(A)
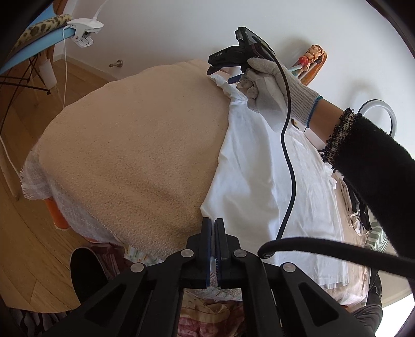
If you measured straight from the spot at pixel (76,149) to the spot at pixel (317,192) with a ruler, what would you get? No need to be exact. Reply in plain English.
43 centimeters or so.

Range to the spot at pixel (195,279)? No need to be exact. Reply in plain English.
Depth: 6 centimeters.

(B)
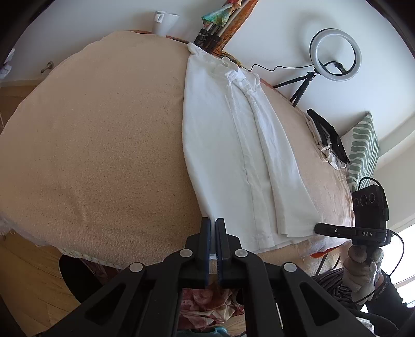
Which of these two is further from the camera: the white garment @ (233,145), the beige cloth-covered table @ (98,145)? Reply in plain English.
I'd go with the white garment.

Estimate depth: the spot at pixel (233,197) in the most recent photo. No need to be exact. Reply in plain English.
Its depth is about 18 centimeters.

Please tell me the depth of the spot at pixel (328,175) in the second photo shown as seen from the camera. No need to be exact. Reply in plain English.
The camera is 43 centimeters from the spot at pixel (328,175) in the second photo shown.

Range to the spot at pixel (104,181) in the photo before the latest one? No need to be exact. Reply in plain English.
Estimated at 11 centimeters.

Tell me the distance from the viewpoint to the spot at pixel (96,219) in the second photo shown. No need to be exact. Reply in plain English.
11 centimeters, roughly.

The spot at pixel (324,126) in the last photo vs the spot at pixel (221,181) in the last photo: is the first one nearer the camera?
no

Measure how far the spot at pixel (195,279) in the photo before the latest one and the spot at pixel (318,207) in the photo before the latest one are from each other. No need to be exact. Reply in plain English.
Approximately 32 centimeters.

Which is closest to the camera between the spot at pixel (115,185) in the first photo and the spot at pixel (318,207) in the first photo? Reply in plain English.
The spot at pixel (115,185) in the first photo is closest.

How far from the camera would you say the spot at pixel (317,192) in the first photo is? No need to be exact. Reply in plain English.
31 centimeters, roughly.

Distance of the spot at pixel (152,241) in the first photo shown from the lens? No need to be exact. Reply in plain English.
The depth is 11 centimeters.

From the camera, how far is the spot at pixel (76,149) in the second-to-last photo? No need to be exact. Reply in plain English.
The spot at pixel (76,149) in the second-to-last photo sits about 11 centimeters away.

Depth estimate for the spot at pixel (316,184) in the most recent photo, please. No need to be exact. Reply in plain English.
33 centimeters from the camera.

